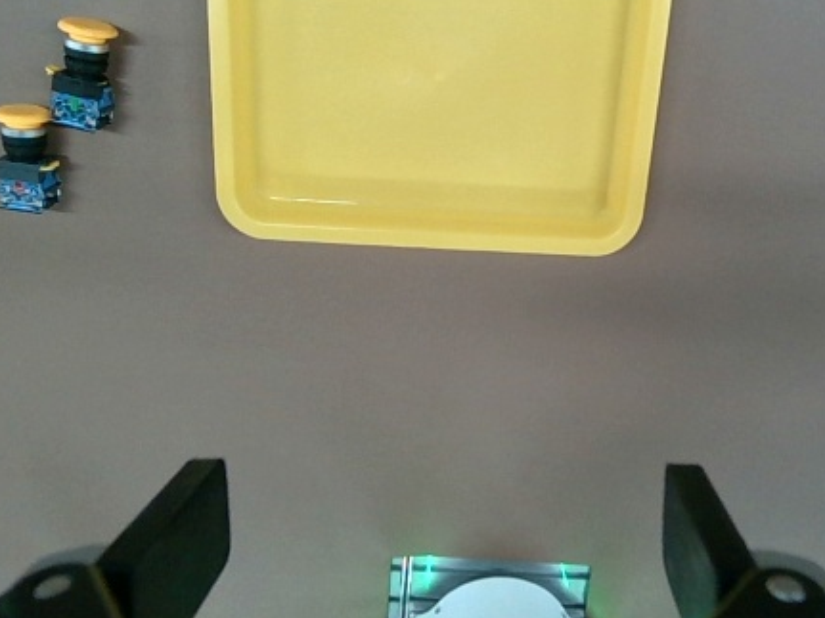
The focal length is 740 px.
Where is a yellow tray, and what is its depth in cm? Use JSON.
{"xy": [443, 66], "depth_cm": 57.2}
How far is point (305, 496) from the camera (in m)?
0.686
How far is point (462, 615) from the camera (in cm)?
69.3
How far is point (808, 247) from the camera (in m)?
0.630
